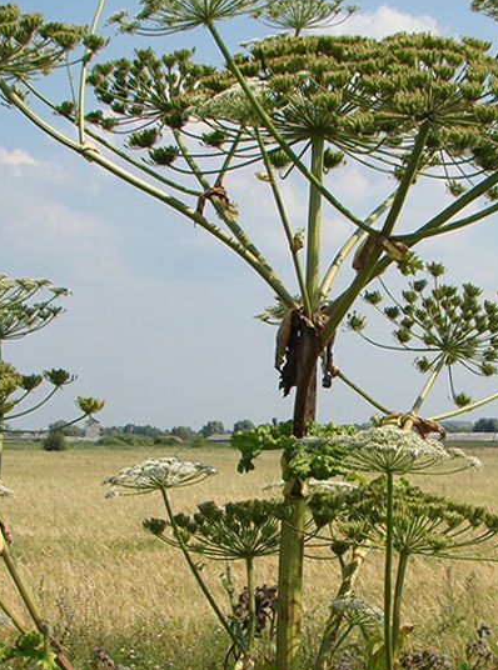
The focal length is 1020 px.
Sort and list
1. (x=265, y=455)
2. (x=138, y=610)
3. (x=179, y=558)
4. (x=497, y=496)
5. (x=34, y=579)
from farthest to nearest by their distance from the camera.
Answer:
1. (x=265, y=455)
2. (x=497, y=496)
3. (x=179, y=558)
4. (x=34, y=579)
5. (x=138, y=610)

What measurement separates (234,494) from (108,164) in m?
32.0

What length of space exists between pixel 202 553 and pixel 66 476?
151 ft

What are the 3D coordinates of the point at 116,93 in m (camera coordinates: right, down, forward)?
(-0.44, -0.81, 3.59)

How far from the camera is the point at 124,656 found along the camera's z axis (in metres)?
9.48

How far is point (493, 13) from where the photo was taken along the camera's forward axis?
4152 mm

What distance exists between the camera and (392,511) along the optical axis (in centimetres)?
287

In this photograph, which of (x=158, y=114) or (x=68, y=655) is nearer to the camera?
(x=158, y=114)

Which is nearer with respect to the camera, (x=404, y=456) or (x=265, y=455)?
(x=404, y=456)

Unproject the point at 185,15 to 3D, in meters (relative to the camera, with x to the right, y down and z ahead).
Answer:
(-0.20, -1.04, 3.50)

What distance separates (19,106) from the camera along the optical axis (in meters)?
3.52

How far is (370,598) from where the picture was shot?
11.4 meters

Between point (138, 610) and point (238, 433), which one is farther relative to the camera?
point (138, 610)

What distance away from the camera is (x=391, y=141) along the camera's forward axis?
3.26 m

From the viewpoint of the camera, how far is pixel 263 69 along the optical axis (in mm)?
3299

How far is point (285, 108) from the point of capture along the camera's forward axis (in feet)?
10.2

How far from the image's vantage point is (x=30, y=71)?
3.62 m

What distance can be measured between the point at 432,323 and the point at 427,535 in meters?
1.38

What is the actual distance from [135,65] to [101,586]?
10276mm

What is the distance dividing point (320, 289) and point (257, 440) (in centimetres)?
56

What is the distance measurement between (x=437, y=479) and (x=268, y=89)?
49550 mm

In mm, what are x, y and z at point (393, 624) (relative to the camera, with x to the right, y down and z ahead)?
(448, 900, 3102)

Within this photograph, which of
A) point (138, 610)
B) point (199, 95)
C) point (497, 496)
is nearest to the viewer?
point (199, 95)
